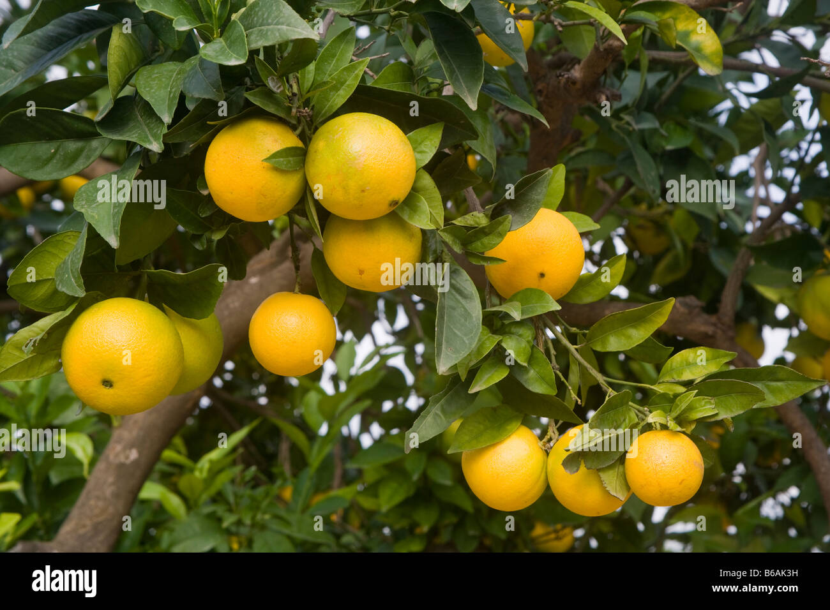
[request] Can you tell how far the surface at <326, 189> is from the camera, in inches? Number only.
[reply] 28.0
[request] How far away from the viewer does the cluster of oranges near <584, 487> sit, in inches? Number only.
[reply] 30.9
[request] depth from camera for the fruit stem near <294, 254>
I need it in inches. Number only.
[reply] 32.6
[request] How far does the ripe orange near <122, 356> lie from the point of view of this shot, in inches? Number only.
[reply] 28.9
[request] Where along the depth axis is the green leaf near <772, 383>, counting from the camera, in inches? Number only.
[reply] 31.8
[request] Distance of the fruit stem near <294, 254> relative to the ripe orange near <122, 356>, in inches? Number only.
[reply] 6.2
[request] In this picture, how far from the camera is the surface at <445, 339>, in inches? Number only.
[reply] 29.3
